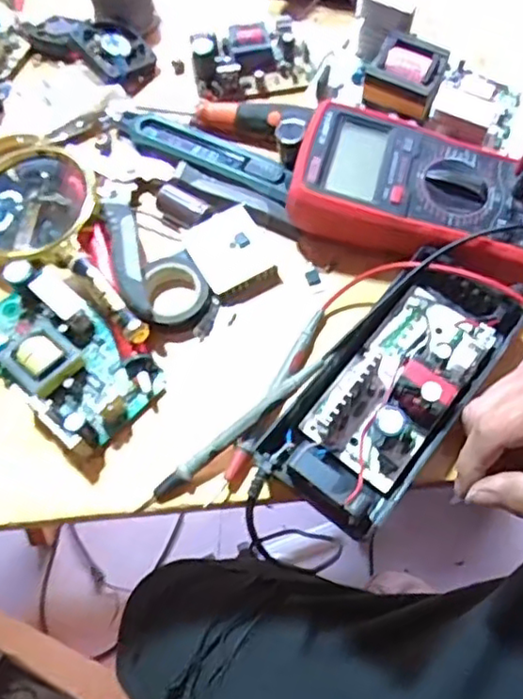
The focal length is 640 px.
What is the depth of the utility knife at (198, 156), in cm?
47.4
